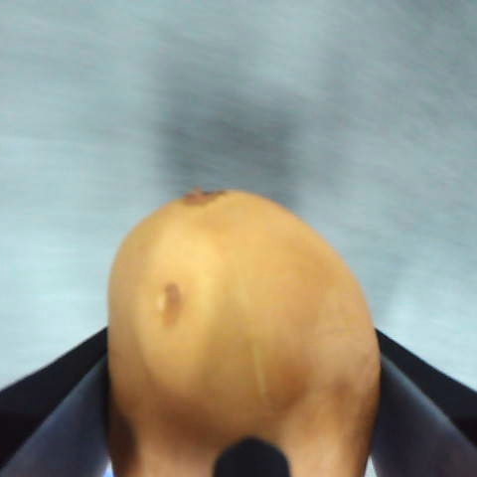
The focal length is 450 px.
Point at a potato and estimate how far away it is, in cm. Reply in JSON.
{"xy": [244, 338], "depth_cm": 7.3}
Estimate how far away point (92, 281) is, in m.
0.17
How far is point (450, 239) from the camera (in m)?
0.15
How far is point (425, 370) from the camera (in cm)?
9.7
